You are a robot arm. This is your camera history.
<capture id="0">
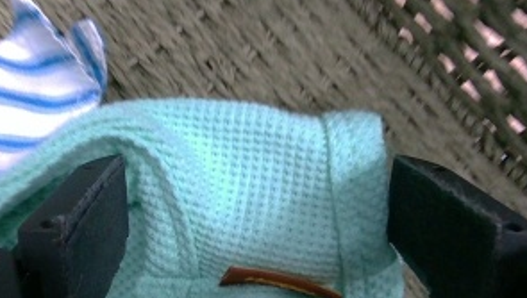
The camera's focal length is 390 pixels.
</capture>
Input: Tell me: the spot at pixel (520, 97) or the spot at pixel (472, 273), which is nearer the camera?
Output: The spot at pixel (472, 273)
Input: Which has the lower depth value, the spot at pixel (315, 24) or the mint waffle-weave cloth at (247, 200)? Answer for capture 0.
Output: The mint waffle-weave cloth at (247, 200)
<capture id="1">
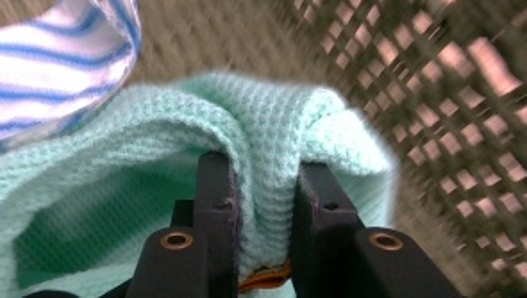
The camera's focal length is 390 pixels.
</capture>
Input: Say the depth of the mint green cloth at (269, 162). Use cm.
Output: About 9.3 centimetres
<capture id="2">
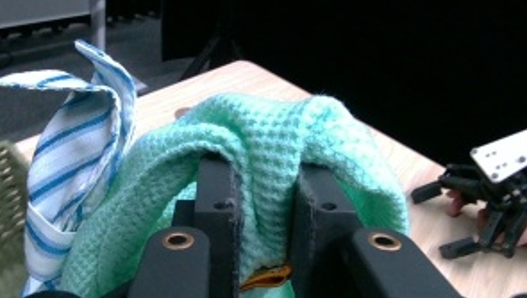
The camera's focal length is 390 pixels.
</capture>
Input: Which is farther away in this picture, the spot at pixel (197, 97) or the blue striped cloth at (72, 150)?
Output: The spot at pixel (197, 97)
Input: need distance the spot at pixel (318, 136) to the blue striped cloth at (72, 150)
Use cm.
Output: About 8.8 centimetres
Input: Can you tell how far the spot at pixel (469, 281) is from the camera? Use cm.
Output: About 48.5 centimetres
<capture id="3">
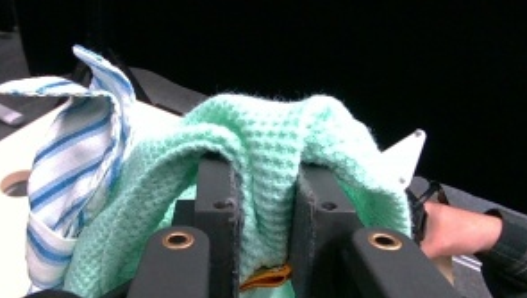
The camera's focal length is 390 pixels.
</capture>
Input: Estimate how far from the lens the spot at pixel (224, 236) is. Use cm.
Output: About 7.6 centimetres
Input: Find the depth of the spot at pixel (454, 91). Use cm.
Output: About 114.3 centimetres
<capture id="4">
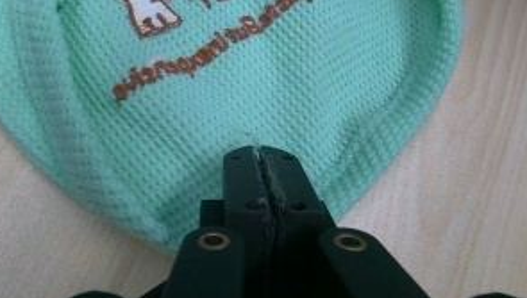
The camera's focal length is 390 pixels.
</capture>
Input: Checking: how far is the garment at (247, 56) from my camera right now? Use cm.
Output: About 12.6 centimetres
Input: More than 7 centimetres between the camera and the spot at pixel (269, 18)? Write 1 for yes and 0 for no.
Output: 1
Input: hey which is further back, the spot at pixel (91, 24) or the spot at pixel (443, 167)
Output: The spot at pixel (443, 167)
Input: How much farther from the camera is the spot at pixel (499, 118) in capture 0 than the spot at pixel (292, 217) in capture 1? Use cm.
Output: 3.9 centimetres
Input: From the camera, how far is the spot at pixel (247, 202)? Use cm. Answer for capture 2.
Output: About 9.5 centimetres
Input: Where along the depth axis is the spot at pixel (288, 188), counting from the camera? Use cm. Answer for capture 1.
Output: About 9.2 centimetres
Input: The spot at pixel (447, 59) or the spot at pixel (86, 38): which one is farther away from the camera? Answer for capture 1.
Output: The spot at pixel (86, 38)
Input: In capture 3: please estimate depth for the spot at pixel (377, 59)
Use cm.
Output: About 119.4 centimetres
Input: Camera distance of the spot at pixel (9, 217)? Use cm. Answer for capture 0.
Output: About 8.6 centimetres
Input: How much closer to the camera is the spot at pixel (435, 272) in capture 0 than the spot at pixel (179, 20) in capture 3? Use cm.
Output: 134.8 centimetres
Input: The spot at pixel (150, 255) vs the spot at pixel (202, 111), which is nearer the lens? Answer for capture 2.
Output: The spot at pixel (150, 255)
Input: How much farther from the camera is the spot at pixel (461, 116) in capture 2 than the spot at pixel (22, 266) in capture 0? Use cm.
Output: 124.9 centimetres
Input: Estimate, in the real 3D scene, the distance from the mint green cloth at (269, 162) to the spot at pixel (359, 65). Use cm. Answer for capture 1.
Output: About 9.1 centimetres
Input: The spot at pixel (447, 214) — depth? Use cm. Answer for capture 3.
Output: About 42.5 centimetres
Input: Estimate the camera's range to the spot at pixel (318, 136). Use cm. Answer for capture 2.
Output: About 9.7 centimetres
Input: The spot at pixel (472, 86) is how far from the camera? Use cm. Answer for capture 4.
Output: About 14.9 centimetres
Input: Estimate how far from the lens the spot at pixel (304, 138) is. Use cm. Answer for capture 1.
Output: About 9.6 centimetres
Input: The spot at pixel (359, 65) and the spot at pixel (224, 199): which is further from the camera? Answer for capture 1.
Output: The spot at pixel (359, 65)
